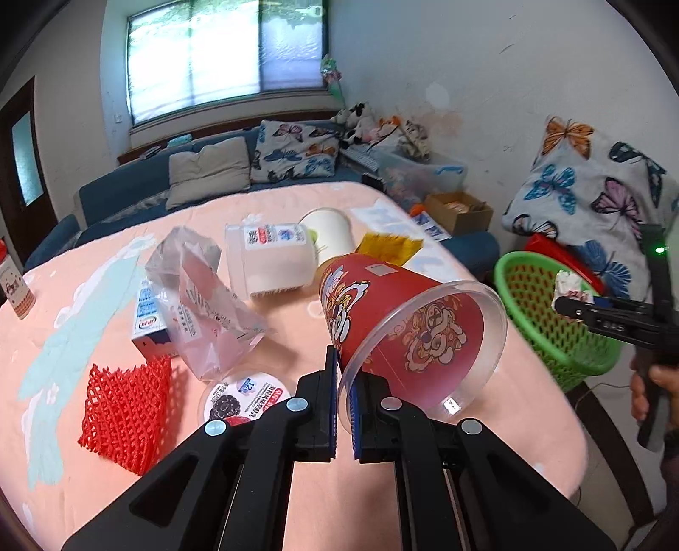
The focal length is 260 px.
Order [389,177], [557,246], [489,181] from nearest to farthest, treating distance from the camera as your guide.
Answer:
[557,246]
[489,181]
[389,177]

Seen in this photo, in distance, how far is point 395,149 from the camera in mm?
1322

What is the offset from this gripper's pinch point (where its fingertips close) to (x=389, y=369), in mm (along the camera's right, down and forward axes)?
(29, 12, 12)

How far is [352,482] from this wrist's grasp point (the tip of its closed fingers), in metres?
0.11

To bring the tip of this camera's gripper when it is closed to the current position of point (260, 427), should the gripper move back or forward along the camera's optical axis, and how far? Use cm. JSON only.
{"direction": "back", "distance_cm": 6.7}

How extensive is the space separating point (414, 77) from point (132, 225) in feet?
6.52

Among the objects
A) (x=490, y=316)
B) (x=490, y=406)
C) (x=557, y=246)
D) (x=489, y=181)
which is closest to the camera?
(x=490, y=316)

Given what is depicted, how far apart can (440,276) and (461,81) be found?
1216mm

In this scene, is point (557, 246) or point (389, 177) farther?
point (389, 177)

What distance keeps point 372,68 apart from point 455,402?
2.15 meters

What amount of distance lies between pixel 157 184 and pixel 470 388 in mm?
2083

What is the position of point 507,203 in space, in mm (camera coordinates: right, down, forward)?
(737, -373, 931)

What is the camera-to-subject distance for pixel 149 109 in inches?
62.05

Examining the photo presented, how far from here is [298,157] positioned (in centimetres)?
160.2

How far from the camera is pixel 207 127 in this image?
5.487ft

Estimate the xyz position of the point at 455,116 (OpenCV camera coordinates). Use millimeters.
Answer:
(585, -868, 1014)

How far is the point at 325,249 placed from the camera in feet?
0.93

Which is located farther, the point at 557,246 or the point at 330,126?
the point at 330,126

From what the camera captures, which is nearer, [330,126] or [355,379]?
[355,379]

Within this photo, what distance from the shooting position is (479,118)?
0.89 m

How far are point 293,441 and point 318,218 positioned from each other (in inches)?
11.01

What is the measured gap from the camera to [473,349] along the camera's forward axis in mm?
129

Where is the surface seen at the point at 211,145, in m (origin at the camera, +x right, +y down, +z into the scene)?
(-0.881, -0.986, 1.447)

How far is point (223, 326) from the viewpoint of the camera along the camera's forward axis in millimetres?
182

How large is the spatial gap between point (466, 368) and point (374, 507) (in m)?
0.12

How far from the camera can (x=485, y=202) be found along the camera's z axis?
1.05 metres

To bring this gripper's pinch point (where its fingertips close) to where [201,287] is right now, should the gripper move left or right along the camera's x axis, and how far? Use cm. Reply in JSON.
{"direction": "left", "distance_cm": 10.1}
